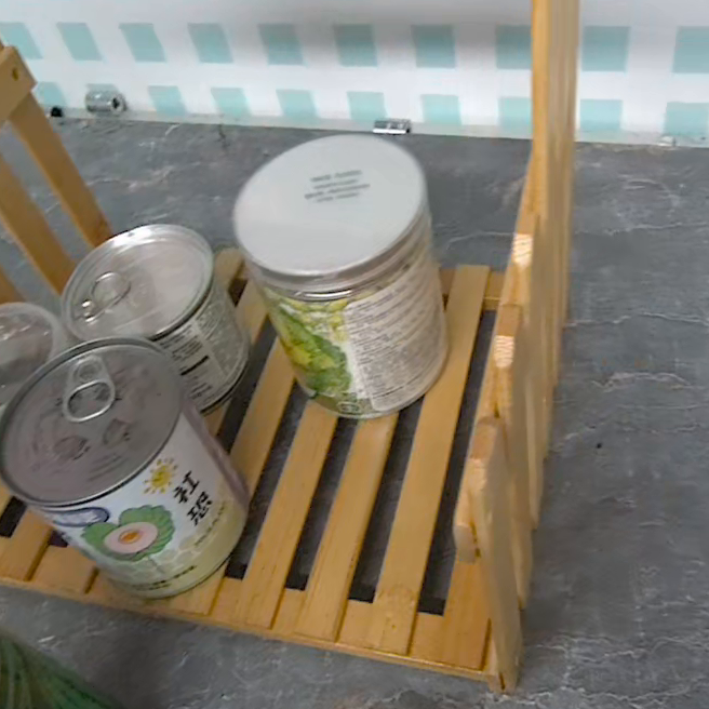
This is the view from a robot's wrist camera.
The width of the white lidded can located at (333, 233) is 7.7 cm.
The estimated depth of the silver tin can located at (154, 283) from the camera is 36.1 cm.
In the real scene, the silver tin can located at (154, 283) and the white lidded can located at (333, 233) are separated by 11.2 cm, point to point.
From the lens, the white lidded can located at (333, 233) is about 30.5 cm away.
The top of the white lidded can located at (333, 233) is 12.0 cm above the table.
